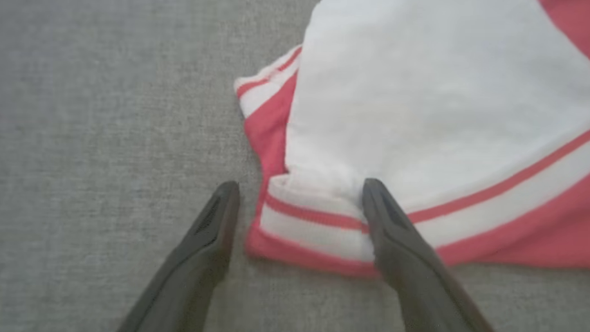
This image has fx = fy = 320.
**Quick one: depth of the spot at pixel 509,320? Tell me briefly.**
Roughly 10.1 centimetres.

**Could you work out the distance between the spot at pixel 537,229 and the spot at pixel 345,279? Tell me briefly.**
About 6.8 centimetres.

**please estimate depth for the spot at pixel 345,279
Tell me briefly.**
The spot at pixel 345,279 sits about 9.8 centimetres away.

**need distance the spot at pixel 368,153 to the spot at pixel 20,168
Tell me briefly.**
Roughly 11.0 centimetres in a straight line.

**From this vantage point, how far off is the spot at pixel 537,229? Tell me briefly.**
Approximately 10.4 centimetres.

